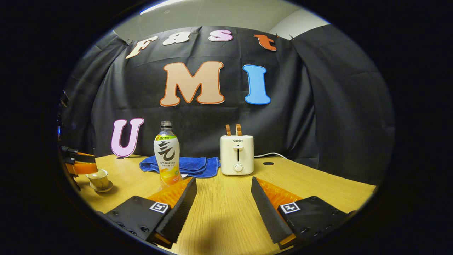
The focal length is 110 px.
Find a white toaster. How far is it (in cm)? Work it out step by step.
Pixel: (236, 145)
Edge pixels: (220, 155), (253, 155)
Size in the image = 253 − 220 = 33 px
Real size ≈ 12.6 cm
Distance from the camera = focal length × real size ÷ size in the image = 110 × 12.6 ÷ 33 = 42.0 cm
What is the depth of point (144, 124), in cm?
64.9
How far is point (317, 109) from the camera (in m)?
0.68
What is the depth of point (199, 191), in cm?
29.1
